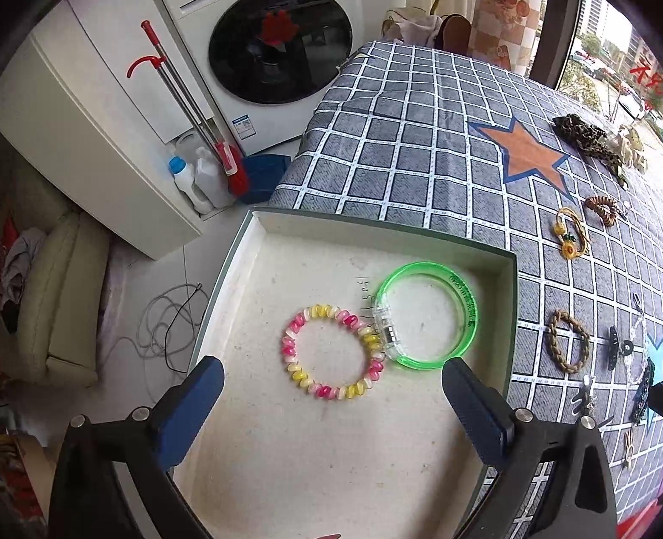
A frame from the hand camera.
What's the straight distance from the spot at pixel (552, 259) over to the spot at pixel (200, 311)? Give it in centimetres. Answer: They're about 93.1 cm apart.
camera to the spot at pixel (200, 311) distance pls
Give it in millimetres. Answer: Around 820 mm.
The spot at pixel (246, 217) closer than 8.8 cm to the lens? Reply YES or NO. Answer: NO
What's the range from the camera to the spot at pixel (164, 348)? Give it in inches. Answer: Estimated at 30.9 in.
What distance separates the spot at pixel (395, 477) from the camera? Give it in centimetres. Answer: The camera is 13.7 cm from the spot at pixel (395, 477).
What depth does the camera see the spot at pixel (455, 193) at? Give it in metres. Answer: About 0.223 m from the camera.
